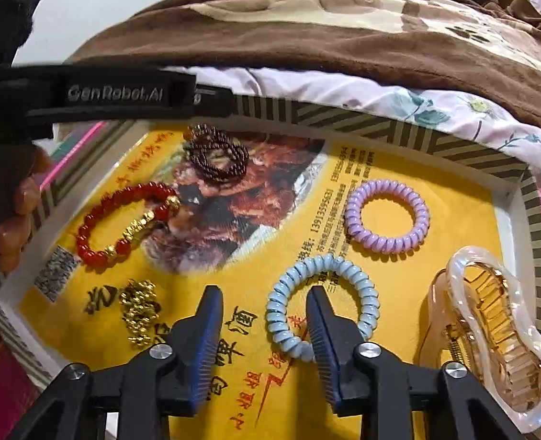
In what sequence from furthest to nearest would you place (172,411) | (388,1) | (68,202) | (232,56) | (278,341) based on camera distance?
1. (388,1)
2. (232,56)
3. (68,202)
4. (278,341)
5. (172,411)

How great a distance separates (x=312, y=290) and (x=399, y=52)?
0.51 m

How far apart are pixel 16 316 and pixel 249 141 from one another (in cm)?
22.4

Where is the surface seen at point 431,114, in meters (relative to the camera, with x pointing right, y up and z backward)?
(0.208, 0.135, -0.323)

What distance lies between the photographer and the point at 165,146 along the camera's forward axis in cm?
23.4

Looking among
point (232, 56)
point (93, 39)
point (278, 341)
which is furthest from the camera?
point (93, 39)

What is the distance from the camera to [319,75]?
38.4cm

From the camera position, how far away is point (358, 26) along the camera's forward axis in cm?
52.5

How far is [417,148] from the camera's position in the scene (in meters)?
0.18

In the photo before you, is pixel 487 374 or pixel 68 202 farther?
pixel 68 202

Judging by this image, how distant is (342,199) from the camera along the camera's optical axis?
0.18 m

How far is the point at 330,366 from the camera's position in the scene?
0.08 meters

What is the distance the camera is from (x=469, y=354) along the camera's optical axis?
84 millimetres

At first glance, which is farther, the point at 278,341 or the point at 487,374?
the point at 278,341

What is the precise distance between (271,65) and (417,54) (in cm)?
28.1

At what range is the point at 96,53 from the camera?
1.571ft

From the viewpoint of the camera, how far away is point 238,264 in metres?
0.16

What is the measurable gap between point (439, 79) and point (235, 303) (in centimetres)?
43.6

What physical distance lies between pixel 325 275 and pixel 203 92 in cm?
11.2

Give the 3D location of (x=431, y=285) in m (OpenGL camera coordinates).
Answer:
(0.079, -0.032, -0.126)

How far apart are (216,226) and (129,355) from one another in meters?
0.09

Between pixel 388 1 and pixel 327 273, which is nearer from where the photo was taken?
pixel 327 273

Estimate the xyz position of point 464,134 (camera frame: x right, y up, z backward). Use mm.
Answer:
(245, 107, -302)
